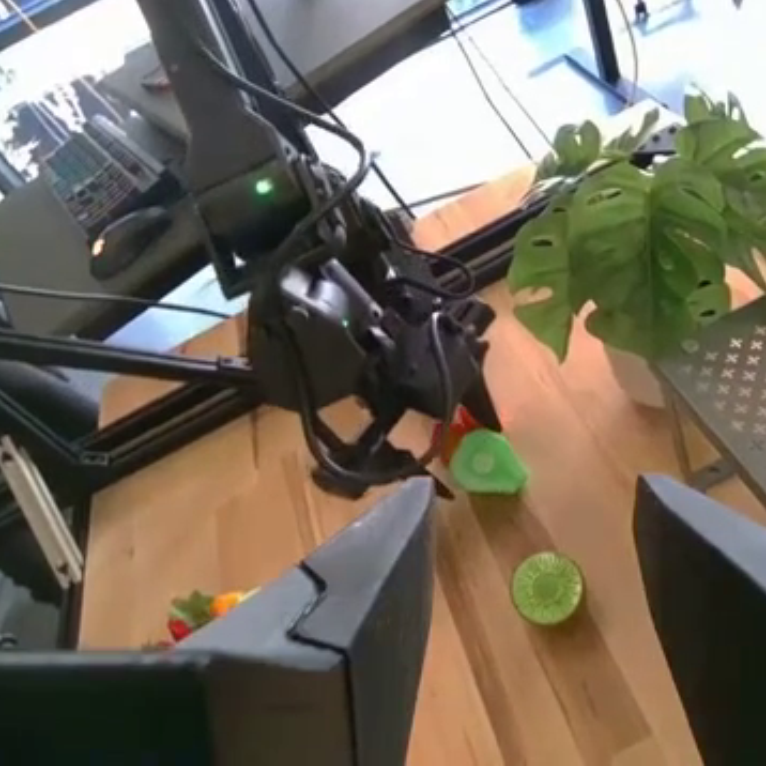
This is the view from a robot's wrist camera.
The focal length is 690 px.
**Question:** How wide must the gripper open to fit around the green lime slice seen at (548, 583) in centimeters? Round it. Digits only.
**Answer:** 5

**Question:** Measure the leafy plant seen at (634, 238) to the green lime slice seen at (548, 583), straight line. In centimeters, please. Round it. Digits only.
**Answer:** 22

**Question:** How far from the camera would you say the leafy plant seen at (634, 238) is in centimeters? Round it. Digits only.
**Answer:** 38

